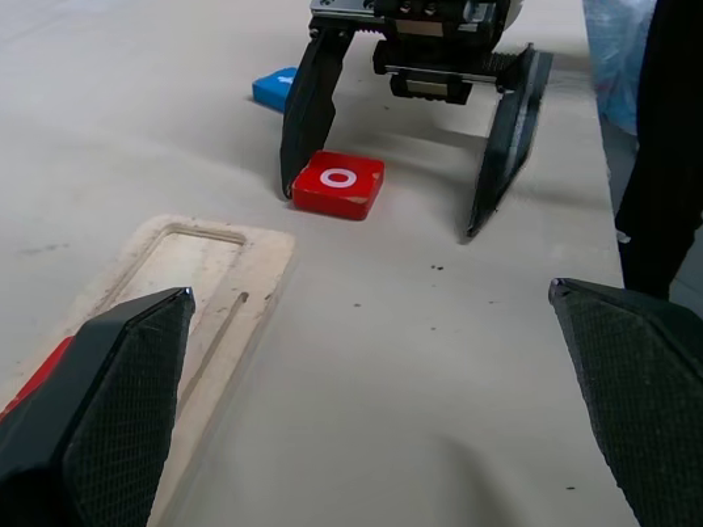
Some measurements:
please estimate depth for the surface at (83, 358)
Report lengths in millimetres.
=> Approx. 67 mm.
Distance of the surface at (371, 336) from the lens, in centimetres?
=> Approx. 15.7 cm.
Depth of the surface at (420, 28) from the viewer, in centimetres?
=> Approx. 20.2 cm.
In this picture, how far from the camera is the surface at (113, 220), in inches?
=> Approx. 7.9 in.
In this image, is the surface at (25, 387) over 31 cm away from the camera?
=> No.
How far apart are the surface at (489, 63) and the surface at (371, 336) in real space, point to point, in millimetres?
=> Approx. 122 mm.
